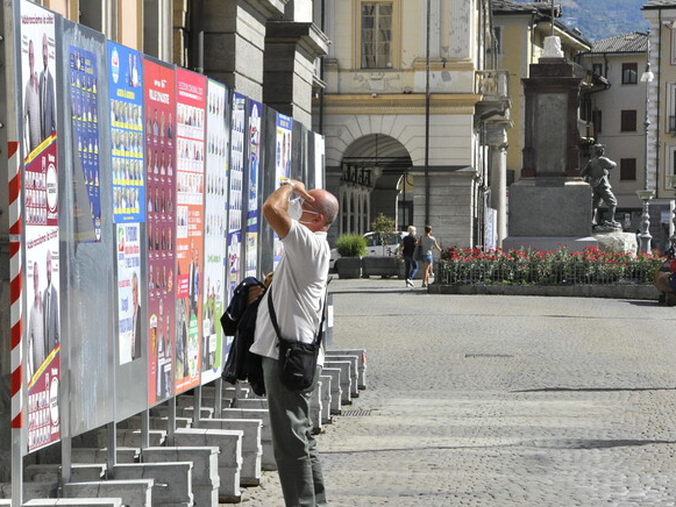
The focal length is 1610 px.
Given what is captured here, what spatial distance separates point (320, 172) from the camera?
15.3m

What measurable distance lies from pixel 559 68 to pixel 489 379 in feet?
85.9

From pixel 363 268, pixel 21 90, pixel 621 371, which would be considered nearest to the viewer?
pixel 21 90

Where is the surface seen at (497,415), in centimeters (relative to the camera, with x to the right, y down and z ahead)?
(136, 138, 1374)

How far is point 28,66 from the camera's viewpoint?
6.75m

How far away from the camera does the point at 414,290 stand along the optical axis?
38.9 meters

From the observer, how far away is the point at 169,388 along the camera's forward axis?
29.9 ft

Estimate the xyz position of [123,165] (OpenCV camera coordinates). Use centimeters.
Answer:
(-107, -44, 805)

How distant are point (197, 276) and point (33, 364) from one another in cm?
303

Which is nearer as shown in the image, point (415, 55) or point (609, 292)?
point (609, 292)

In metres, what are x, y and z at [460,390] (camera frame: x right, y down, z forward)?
(1.21, 1.35, 15.91)

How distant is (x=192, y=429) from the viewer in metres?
9.55

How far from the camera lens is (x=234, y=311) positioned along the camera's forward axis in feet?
27.1

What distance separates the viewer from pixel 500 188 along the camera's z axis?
2613 inches

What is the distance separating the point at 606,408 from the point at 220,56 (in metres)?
4.87

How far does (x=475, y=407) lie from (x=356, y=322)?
11.9 m

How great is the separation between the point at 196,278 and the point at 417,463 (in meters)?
2.15

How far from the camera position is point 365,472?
34.2ft

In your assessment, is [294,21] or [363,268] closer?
[294,21]

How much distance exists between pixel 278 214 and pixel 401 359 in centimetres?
1166

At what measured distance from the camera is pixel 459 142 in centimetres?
5341

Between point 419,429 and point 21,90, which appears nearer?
point 21,90

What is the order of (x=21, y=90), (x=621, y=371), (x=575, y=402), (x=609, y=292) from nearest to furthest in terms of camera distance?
(x=21, y=90), (x=575, y=402), (x=621, y=371), (x=609, y=292)
